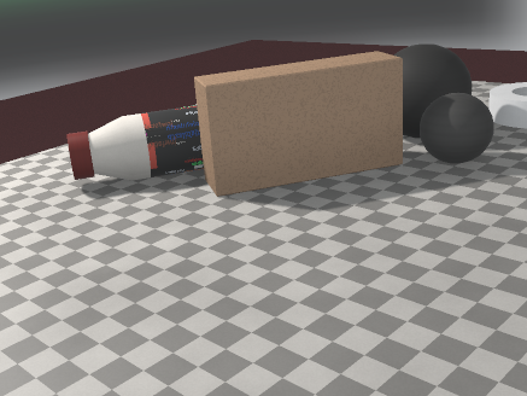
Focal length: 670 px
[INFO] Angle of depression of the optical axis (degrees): 21
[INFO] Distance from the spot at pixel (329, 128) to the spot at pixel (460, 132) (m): 0.074
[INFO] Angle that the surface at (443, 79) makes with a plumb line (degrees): 25
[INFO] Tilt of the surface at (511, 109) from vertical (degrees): 0
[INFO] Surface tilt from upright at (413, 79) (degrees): 27
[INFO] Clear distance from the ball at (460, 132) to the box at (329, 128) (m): 0.010
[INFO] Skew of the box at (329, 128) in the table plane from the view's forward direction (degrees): 75
